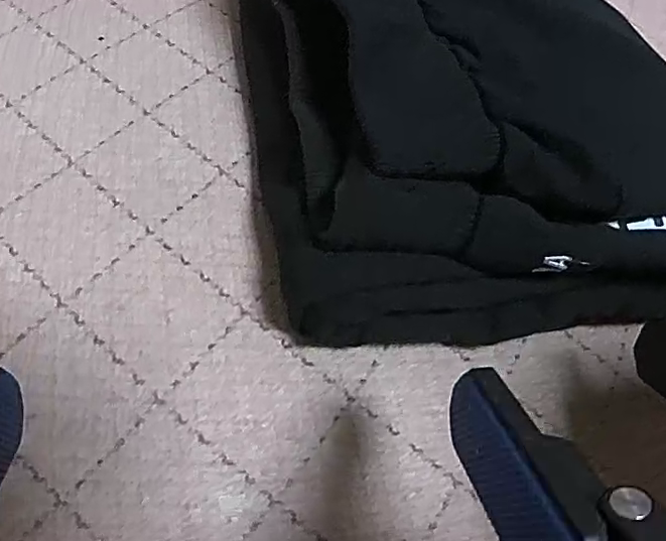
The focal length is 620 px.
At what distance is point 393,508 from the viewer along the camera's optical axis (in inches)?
5.64

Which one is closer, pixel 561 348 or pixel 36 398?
pixel 36 398

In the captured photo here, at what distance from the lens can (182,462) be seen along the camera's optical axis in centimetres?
13.4

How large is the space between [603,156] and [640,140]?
24mm

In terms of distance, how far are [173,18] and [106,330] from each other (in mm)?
143

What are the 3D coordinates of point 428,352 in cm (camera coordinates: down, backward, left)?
(2.3, -17.2, -2.7)

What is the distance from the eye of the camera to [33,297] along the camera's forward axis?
5.69 inches

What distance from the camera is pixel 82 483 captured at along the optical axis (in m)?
0.124

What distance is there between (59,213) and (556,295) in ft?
0.473

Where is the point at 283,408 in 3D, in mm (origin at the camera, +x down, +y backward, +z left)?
(34, -150, 11)

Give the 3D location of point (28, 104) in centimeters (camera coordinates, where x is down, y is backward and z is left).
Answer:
(-5.4, -18.2, 10.0)

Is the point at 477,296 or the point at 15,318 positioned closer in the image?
the point at 15,318

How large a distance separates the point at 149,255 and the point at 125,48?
0.095 meters

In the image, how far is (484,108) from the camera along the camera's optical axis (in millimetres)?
172

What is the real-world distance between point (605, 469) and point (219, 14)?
8.69 inches

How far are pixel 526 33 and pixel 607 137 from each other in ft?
0.180

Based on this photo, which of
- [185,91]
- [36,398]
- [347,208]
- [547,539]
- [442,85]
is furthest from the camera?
[185,91]

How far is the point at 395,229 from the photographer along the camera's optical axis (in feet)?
0.499

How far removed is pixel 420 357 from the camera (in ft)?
0.558

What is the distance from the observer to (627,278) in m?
0.174

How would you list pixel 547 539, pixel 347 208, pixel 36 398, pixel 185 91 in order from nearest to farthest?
pixel 547 539 < pixel 36 398 < pixel 347 208 < pixel 185 91

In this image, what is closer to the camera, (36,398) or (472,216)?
(36,398)

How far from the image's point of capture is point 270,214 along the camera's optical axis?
0.580 feet
